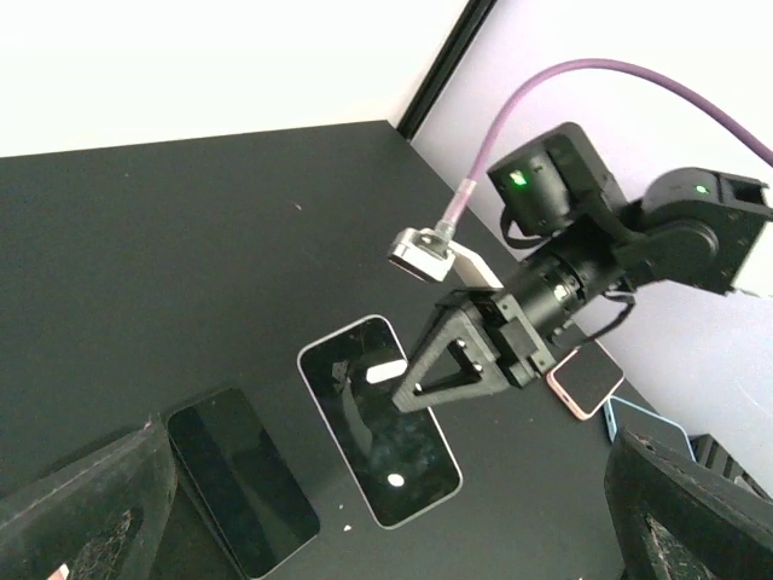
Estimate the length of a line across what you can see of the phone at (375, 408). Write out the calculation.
Physical span: about 14.8 cm
Opposite edges: (337, 332), (426, 510)
Apparent span = sqrt((426 - 337)^2 + (510 - 332)^2) = 199 px
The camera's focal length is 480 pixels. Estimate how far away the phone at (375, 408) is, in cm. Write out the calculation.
Depth = focal length * physical span / apparent span = 480 * 14.8 / 199 = 35.7 cm
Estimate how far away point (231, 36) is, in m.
0.522
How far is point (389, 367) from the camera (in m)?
0.339
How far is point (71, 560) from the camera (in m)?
0.070
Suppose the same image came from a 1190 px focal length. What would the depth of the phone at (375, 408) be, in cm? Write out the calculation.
Depth = focal length * physical span / apparent span = 1190 * 14.8 / 199 = 88.5 cm
